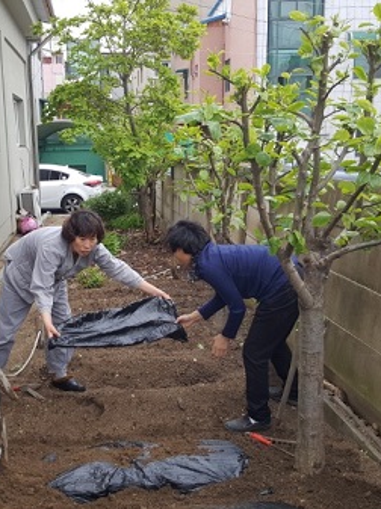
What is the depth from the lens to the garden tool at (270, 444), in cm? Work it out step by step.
Edges: (247, 432), (293, 454)
Physical size parallel to the image plane ~ 29.5 cm
Size in the image = sqrt((293 - 247)**2 + (454 - 432)**2) = 51 px
Focal length ~ 600 px
Distance from the camera = focal length * physical size / size in the image = 600 * 29.5 / 51 = 347.1 cm
